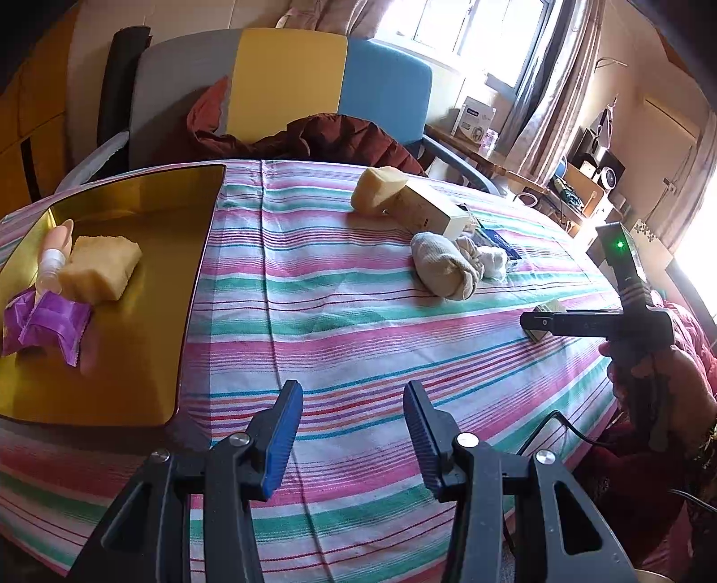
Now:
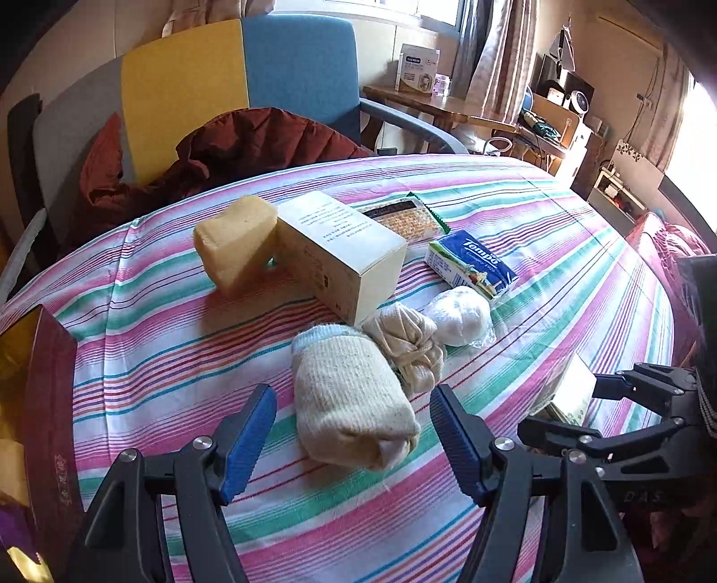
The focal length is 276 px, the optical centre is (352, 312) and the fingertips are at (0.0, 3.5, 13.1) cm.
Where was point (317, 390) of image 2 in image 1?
[437, 246]
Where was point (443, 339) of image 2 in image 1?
[483, 261]
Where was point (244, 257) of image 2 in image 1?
[388, 195]
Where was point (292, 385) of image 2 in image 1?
[410, 257]
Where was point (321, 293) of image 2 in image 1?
[419, 229]
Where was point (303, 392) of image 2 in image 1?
[427, 248]
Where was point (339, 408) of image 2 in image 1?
[448, 253]
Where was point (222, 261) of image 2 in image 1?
[381, 190]
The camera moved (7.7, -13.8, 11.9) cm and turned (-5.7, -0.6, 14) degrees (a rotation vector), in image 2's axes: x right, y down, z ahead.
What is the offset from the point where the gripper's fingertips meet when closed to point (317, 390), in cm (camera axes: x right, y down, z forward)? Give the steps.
Same point in image 1: (437, 246)
Lens distortion: small
With the camera's turn undone = (437, 246) rotated by (5.7, 0.6, -14) degrees = (420, 196)
Disparity in y = 196 - 390 = -194 px
Pixels from centre = 196 - 312 = -116 px
Depth = (focal length * move down - pixels from centre * move ahead) / disparity = (276 * (-13.8) - (-116) * 11.9) / (-194) = (-3808.8 - (-1380.4)) / (-194) = -2428.4 / (-194) = 12.5 cm
Right of the camera ≈ -1.6 cm
Down from the camera ≈ 3.7 cm
From the fingertips = (right, down, depth) - fingertips = (-1.6, 3.7, 12.5) - (0.0, 3.5, 13.1) = (-1.6, 0.2, -0.6) cm
Between the fingers? yes
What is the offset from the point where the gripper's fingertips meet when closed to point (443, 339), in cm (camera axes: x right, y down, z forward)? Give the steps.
Same point in image 1: (483, 261)
Lens distortion: too large to triangulate
Depth by eye ≈ 15.8 cm
Right of the camera ≈ 5.4 cm
Down from the camera ≈ 1.6 cm
From the fingertips = (right, down, depth) - fingertips = (5.4, 1.6, 15.8) - (0.0, 3.5, 13.1) = (5.4, -1.9, 2.7) cm
Between the fingers? no
